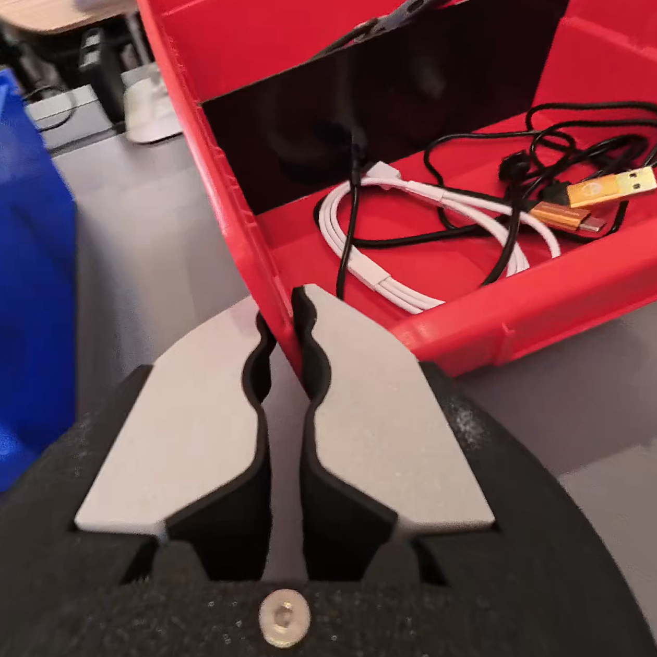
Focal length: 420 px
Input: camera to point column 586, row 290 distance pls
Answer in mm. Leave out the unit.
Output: 131
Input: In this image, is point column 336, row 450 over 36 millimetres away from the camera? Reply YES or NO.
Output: YES
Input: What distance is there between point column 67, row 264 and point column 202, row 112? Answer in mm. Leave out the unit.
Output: 170
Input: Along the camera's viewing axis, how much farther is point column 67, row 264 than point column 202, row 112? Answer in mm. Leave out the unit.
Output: 96
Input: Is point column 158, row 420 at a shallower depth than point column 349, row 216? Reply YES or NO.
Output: YES
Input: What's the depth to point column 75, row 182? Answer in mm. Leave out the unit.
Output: 379
